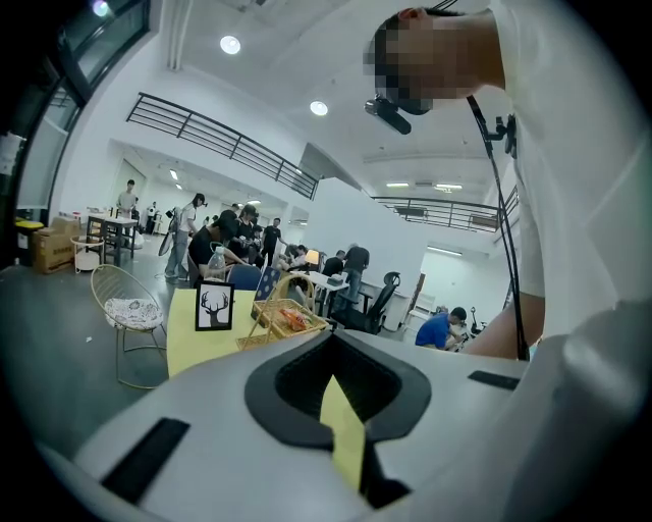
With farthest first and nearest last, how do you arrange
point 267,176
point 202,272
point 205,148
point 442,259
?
point 442,259
point 267,176
point 205,148
point 202,272

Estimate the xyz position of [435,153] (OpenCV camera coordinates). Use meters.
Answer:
(3.850, -3.845, 4.277)

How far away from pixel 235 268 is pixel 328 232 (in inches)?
134.67

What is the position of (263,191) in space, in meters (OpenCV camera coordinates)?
(-1.864, -1.945, 3.987)

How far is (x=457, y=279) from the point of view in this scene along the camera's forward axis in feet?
14.235

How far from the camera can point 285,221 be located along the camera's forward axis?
15.499 ft

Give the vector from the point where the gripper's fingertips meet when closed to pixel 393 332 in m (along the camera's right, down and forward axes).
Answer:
(1.260, 1.387, 2.624)

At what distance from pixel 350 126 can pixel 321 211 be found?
3.243m

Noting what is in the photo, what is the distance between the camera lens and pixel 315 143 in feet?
15.973

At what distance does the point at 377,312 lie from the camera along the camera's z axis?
1.650m

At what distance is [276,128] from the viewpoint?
149.56 inches

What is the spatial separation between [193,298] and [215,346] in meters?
0.426

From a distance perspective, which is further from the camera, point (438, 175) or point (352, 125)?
point (438, 175)

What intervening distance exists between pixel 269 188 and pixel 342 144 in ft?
12.004

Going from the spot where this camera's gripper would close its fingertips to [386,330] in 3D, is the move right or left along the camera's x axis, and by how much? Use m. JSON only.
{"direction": "right", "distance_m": 1.119}

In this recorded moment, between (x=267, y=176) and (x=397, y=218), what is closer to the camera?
(x=397, y=218)

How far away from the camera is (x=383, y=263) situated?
339.9 cm

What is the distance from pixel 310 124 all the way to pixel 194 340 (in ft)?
20.633

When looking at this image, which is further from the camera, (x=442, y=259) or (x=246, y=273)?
(x=442, y=259)

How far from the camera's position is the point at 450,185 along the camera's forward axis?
5317mm

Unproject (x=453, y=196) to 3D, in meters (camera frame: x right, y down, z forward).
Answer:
(5.924, -3.009, 5.859)

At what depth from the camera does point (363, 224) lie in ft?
12.662

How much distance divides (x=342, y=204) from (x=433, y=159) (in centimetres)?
417.0

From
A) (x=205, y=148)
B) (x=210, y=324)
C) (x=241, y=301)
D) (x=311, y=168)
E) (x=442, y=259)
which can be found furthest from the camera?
(x=311, y=168)

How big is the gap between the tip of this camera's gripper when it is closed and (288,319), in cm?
34.0

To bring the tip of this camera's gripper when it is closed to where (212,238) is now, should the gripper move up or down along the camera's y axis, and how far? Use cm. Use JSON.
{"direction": "up", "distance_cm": 26.6}

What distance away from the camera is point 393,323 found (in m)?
2.772
